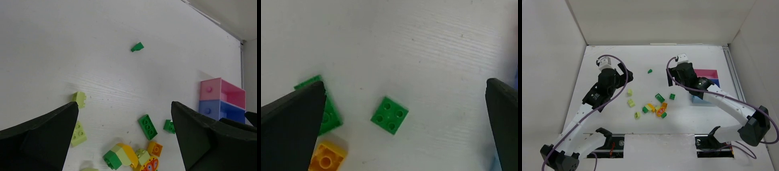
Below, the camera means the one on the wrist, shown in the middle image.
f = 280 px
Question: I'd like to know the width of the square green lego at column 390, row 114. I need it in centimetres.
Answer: Around 3.1 centimeters.

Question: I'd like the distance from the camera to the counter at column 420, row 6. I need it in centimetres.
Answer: Around 34.3 centimeters.

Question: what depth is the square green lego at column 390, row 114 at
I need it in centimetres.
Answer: Around 31.5 centimeters.

